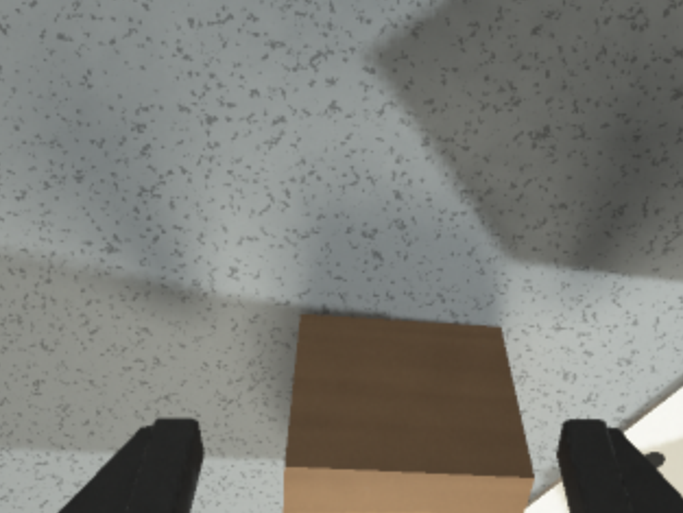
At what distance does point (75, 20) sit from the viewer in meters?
0.121

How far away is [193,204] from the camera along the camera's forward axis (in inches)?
5.37

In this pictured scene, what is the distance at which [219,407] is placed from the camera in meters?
0.161

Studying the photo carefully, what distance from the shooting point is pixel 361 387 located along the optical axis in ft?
0.432

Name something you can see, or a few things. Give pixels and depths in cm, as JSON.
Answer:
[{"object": "cube", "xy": [400, 470], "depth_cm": 11.7}]

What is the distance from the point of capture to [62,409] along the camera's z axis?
16.2 centimetres

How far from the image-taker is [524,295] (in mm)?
145

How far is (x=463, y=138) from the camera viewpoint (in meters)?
0.129

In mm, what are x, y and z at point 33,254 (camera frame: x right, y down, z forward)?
(-53, 0, 143)

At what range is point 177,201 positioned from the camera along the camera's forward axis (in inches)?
5.36

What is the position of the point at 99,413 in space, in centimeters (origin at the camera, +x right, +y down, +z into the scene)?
(-4.8, 3.2, 16.2)
